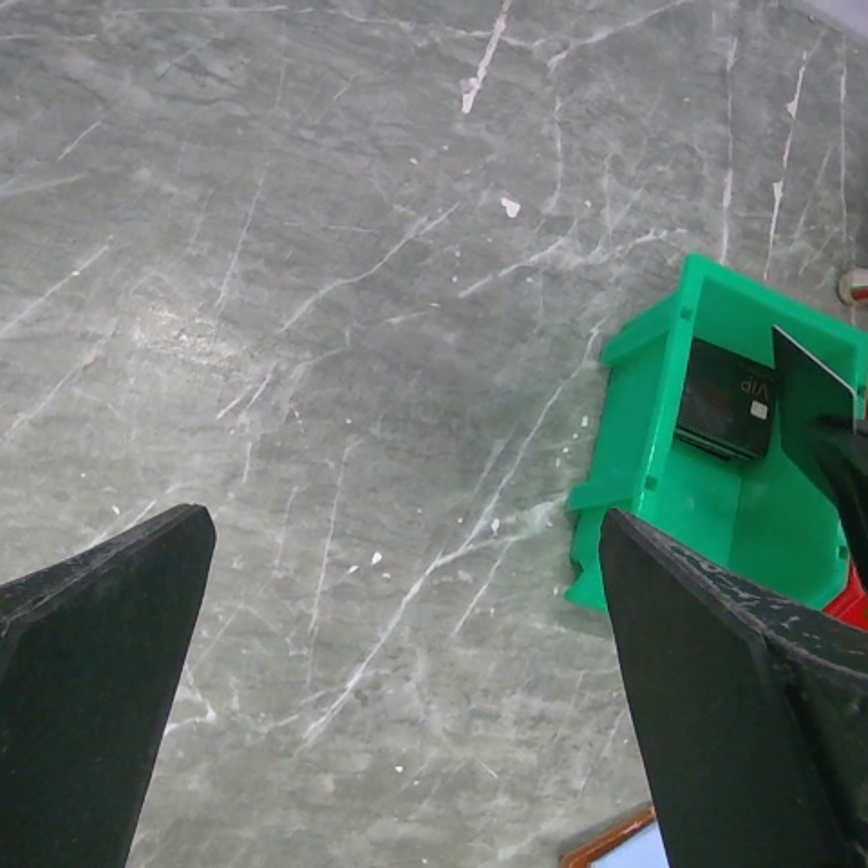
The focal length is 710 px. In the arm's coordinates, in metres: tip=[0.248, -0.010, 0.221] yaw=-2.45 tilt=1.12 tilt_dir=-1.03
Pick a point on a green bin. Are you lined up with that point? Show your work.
Green bin: at (753, 516)
Going straight down, the gripper lands at: (308, 571)
Offset right in the image ≈ 0.253 m
Offset up in the image ≈ 0.036 m
Image right, in the arm's axes = (cos(yaw), sin(yaw)) = (cos(-2.45), sin(-2.45)) = (-0.770, -0.638)
Image up, in the arm's axes = (-sin(yaw), cos(yaw)) = (0.638, -0.770)
Move = offset right × image right + offset up × image up = 0.253 × (-0.770, -0.638) + 0.036 × (0.638, -0.770) = (-0.172, -0.189) m
Goal = tip + move = (0.248, -0.010) + (-0.172, -0.189) = (0.076, -0.199) m
Length of the move = √((-0.172)² + (-0.189)²) = 0.256 m
Lined up (within 0.02 m)? 0.256 ≥ 0.02, so no
